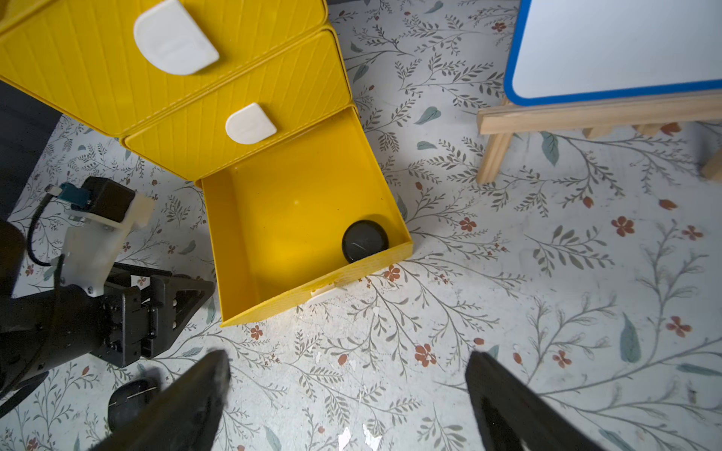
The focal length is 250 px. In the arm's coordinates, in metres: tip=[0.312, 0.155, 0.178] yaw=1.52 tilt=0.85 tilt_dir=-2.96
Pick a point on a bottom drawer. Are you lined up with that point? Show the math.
Bottom drawer: pixel (284, 201)
Going straight down, the gripper lands at: (393, 339)
Offset right in the image ≈ -0.130 m
Offset up in the image ≈ 0.148 m
Image right, in the arm's axes = (cos(yaw), sin(yaw)) = (cos(1.52), sin(1.52)) = (0.051, 0.999)
Image up, in the arm's axes = (-sin(yaw), cos(yaw)) = (-0.999, 0.051)
Move = offset right × image right + offset up × image up = -0.130 × (0.051, 0.999) + 0.148 × (-0.999, 0.051) = (-0.154, -0.122) m
Goal = tip + move = (0.312, 0.155) + (-0.154, -0.122) = (0.158, 0.033) m
Length of the move = √((-0.154)² + (-0.122)²) = 0.196 m
Lined up (within 0.02 m)? 0.196 ≥ 0.02, so no
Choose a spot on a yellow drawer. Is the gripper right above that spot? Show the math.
Yellow drawer: pixel (297, 85)
Going straight down, the gripper lands at: (393, 339)
Offset right in the image ≈ -0.058 m
Offset up in the image ≈ 0.185 m
Image right, in the arm's axes = (cos(yaw), sin(yaw)) = (cos(1.52), sin(1.52)) = (0.051, 0.999)
Image up, in the arm's axes = (-sin(yaw), cos(yaw)) = (-0.999, 0.051)
Move = offset right × image right + offset up × image up = -0.058 × (0.051, 0.999) + 0.185 × (-0.999, 0.051) = (-0.188, -0.049) m
Goal = tip + move = (0.312, 0.155) + (-0.188, -0.049) = (0.124, 0.106) m
Length of the move = √((-0.188)² + (-0.049)²) = 0.194 m
Lined up (within 0.02 m)? 0.194 ≥ 0.02, so no
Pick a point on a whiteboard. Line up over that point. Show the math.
Whiteboard: pixel (590, 50)
Going straight down, the gripper lands at: (393, 339)
Offset right in the image ≈ 0.147 m
Offset up in the image ≈ 0.172 m
Image right, in the arm's axes = (cos(yaw), sin(yaw)) = (cos(1.52), sin(1.52)) = (0.051, 0.999)
Image up, in the arm's axes = (-sin(yaw), cos(yaw)) = (-0.999, 0.051)
Move = offset right × image right + offset up × image up = 0.147 × (0.051, 0.999) + 0.172 × (-0.999, 0.051) = (-0.164, 0.156) m
Goal = tip + move = (0.312, 0.155) + (-0.164, 0.156) = (0.148, 0.311) m
Length of the move = √((-0.164)² + 0.156²) = 0.226 m
Lined up before the move (within 0.02 m)? 0.226 ≥ 0.02, so no
